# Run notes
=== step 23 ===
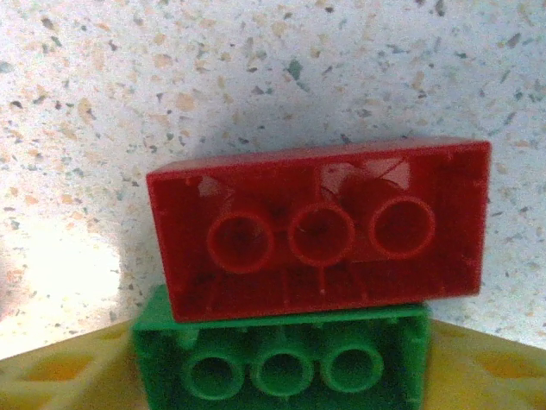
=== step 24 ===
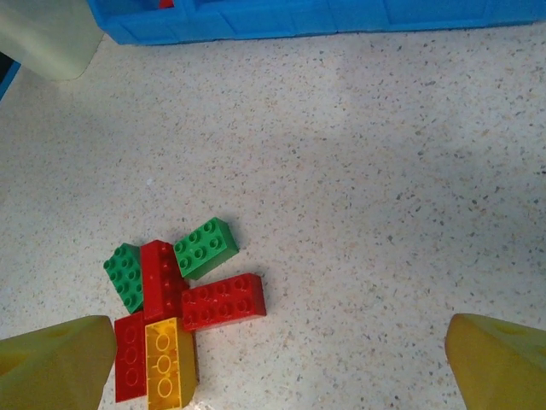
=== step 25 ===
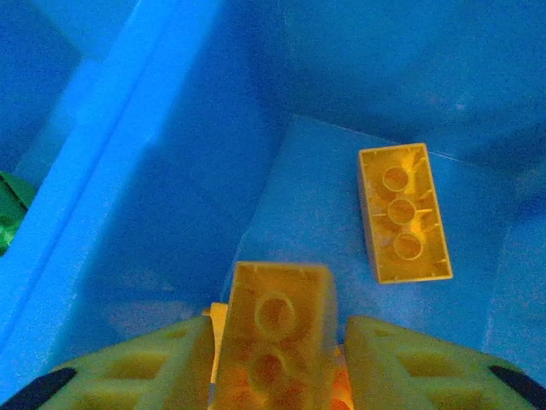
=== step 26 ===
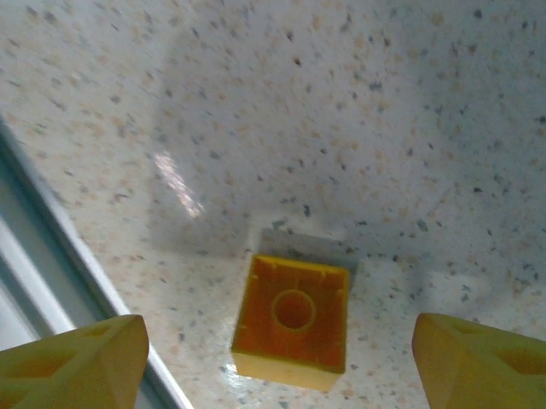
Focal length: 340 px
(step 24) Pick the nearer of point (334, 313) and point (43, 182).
Point (334, 313) is closest.
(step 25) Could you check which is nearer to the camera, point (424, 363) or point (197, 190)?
Pretty sure it's point (424, 363).
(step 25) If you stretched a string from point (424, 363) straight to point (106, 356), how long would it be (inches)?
It's about 2.6 inches.
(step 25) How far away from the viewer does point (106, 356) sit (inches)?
Depth: 2.7 inches.
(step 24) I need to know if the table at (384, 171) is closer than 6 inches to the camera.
nope
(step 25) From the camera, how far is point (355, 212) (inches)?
The depth is 7.0 inches.
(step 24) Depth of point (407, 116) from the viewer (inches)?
The camera is 10.2 inches from point (407, 116).
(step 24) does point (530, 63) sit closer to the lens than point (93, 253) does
yep
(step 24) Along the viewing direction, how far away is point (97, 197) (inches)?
That's 15.2 inches.
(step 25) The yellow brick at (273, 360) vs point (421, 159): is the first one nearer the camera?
yep
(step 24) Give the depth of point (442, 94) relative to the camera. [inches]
I'd say 10.0 inches.
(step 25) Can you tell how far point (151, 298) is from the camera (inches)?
The camera is 4.0 inches from point (151, 298).
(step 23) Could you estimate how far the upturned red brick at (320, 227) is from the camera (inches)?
It's 3.1 inches away.
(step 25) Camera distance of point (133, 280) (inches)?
I'd estimate 3.6 inches.
